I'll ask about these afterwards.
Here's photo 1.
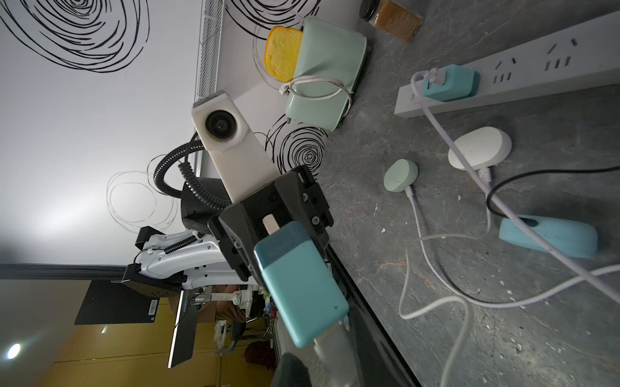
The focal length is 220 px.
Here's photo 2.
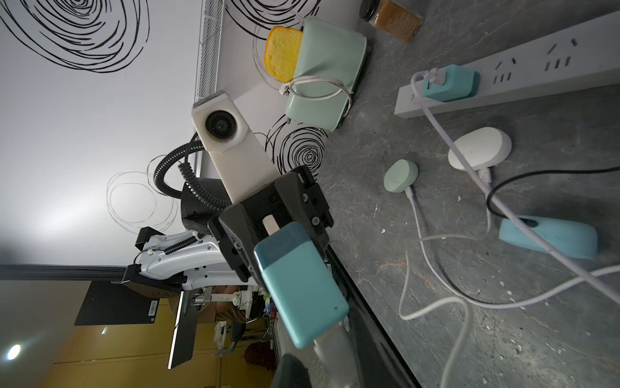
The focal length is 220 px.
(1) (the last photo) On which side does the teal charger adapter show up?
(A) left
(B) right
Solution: B
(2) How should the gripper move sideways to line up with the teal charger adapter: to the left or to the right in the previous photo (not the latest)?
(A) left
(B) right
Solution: B
